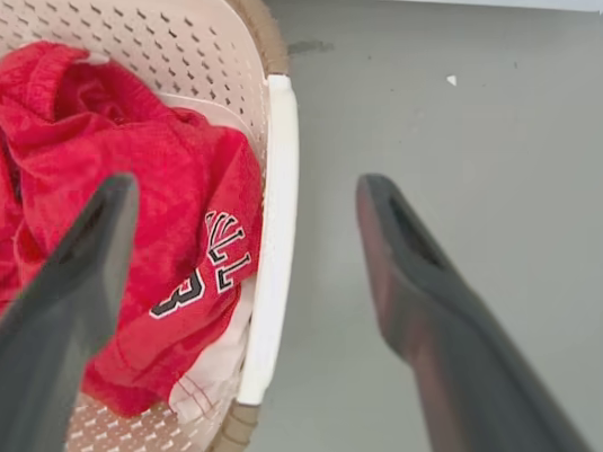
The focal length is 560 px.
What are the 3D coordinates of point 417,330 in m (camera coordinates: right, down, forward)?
(0.017, 0.015, 0.087)

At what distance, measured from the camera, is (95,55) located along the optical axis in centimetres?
32.9

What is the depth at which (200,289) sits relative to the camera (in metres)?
0.292

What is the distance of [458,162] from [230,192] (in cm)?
16.4

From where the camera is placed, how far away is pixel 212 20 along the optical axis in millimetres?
263

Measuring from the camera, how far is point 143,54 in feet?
1.043

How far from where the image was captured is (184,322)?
29.1 centimetres

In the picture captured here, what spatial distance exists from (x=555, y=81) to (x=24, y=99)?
0.350m

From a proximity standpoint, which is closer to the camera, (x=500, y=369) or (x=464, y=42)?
(x=500, y=369)

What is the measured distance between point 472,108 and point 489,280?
0.115 m

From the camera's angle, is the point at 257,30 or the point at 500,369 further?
the point at 257,30

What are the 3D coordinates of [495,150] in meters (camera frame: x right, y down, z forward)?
(0.128, -0.051, 0.382)

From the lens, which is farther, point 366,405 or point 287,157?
point 366,405

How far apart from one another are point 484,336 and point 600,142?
0.353 m

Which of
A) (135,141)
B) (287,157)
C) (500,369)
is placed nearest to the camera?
(500,369)

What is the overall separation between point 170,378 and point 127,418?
3.1cm

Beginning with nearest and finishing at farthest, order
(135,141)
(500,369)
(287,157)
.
(500,369) → (287,157) → (135,141)

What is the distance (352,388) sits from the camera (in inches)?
14.15

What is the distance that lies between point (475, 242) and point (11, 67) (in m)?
0.311

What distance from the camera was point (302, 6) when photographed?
1.319 ft

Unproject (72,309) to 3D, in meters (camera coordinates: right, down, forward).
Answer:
(-0.035, 0.013, 0.082)

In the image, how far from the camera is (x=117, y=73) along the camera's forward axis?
1.097 ft

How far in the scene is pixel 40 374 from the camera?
7.2 centimetres
